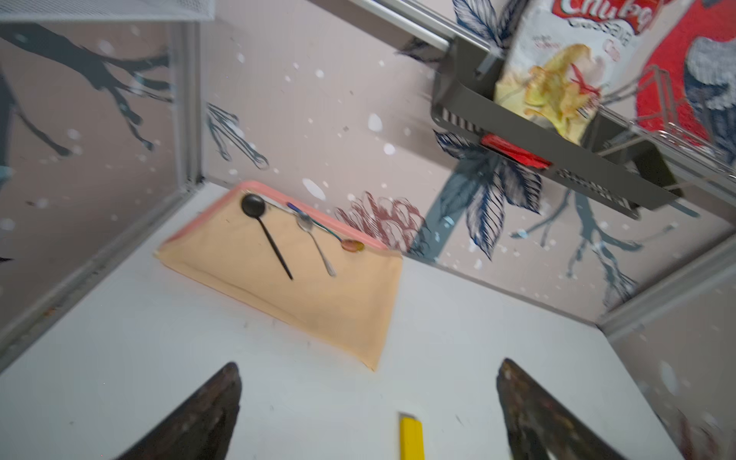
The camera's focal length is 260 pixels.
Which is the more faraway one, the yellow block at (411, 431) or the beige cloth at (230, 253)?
The beige cloth
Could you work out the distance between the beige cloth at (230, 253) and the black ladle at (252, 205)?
Roughly 12 cm
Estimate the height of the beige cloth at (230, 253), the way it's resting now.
Roughly 2 cm
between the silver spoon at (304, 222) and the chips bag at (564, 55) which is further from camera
The silver spoon
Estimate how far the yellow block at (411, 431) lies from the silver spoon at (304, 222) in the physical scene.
Roughly 40 cm
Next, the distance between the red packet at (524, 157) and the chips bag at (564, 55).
Roughly 14 cm
